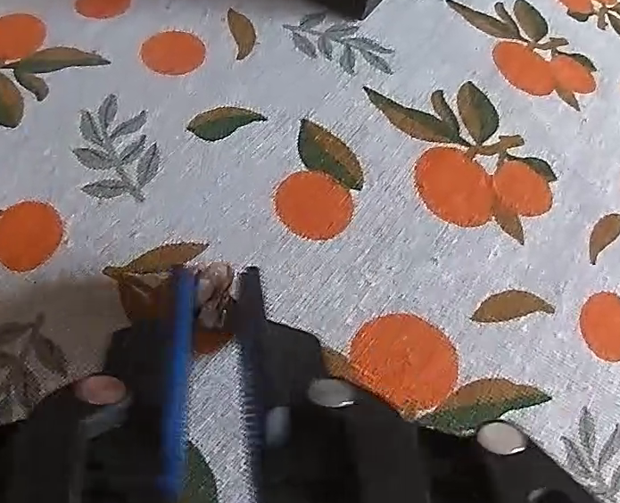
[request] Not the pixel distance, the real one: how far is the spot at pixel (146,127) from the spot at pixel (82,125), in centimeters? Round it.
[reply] Best guess: 2 centimeters.
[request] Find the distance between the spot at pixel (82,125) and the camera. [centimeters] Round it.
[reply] About 15 centimeters.
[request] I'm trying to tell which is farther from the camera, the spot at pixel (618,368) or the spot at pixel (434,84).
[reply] The spot at pixel (434,84) lies farther out.
